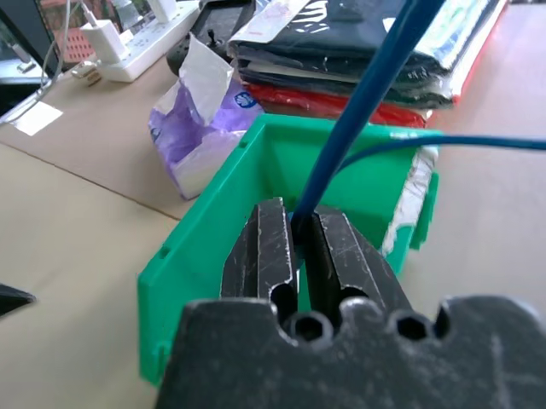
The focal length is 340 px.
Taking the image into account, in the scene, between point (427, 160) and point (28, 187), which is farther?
point (28, 187)

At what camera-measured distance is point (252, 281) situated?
65 millimetres

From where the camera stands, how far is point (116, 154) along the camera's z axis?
0.440 metres

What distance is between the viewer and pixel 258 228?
8.0 cm

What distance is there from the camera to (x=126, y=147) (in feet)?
1.453

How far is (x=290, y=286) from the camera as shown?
0.064 m

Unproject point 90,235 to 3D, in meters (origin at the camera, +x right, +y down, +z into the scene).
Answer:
(-0.188, 0.033, 0.352)

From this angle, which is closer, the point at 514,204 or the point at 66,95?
the point at 514,204

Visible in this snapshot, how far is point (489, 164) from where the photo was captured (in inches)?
10.66

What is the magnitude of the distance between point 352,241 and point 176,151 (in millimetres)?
275

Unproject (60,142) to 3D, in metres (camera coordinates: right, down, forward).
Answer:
(-0.313, -0.092, 0.502)

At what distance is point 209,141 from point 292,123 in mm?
93

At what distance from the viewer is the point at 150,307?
0.175 metres

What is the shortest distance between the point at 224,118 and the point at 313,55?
0.104 meters

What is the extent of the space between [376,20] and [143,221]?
0.978 ft

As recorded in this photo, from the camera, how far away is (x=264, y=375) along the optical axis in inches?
1.95

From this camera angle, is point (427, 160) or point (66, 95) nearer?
point (427, 160)
